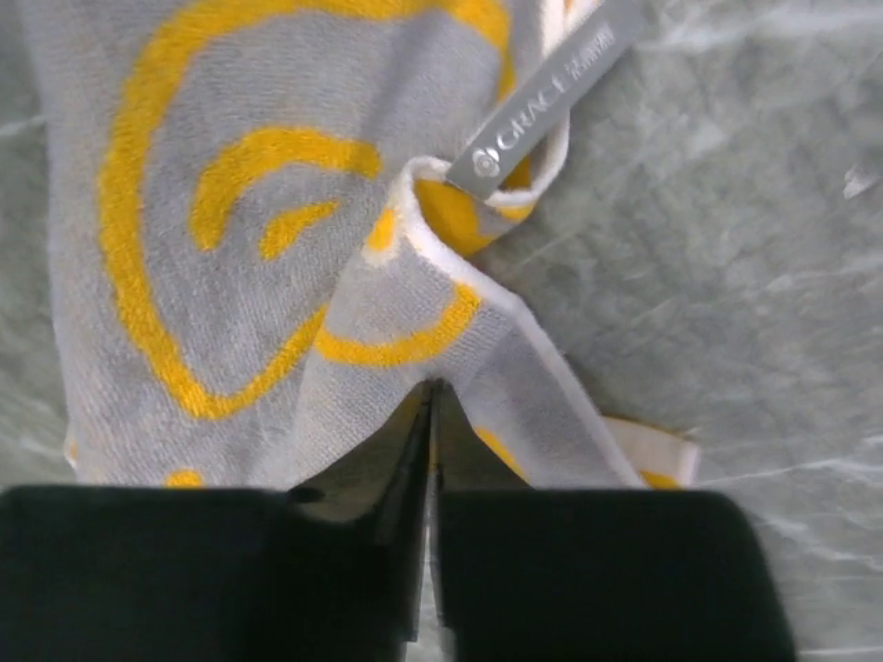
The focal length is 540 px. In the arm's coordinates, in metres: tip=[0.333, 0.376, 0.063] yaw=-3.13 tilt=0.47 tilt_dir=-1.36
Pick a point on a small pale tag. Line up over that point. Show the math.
Small pale tag: at (587, 54)
Where the gripper would land: (452, 328)
Offset right in the image ≈ 0.037 m
Offset up in the image ≈ 0.086 m
Image right, in the arm's axes = (cos(yaw), sin(yaw)) = (cos(-3.13), sin(-3.13)) = (-1.000, -0.012)
Image up, in the arm's axes = (-sin(yaw), cos(yaw)) = (0.012, -1.000)
Move = offset right · image right + offset up · image up = 0.037 · (-1.000, -0.012) + 0.086 · (0.012, -1.000) = (-0.036, -0.086) m
Target = tip + move = (0.333, 0.376) + (-0.036, -0.086) = (0.297, 0.290) m
Distance to move = √((-0.036)² + (-0.086)²) = 0.093 m
Already lined up (within 0.02 m)? 0.093 ≥ 0.02, so no
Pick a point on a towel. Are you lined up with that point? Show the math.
Towel: at (265, 242)
Where the gripper would land: (452, 328)
Offset right in the image ≈ -0.049 m
Offset up in the image ≈ 0.038 m
Image right, in the arm's axes = (cos(yaw), sin(yaw)) = (cos(-3.13), sin(-3.13)) = (-1.000, -0.012)
Image up, in the arm's axes = (-sin(yaw), cos(yaw)) = (0.012, -1.000)
Move = offset right · image right + offset up · image up = -0.049 · (-1.000, -0.012) + 0.038 · (0.012, -1.000) = (0.049, -0.037) m
Target = tip + move = (0.333, 0.376) + (0.049, -0.037) = (0.382, 0.339) m
Distance to move = √(0.049² + (-0.037)²) = 0.061 m
Lined up (within 0.02 m)? 0.061 ≥ 0.02, so no
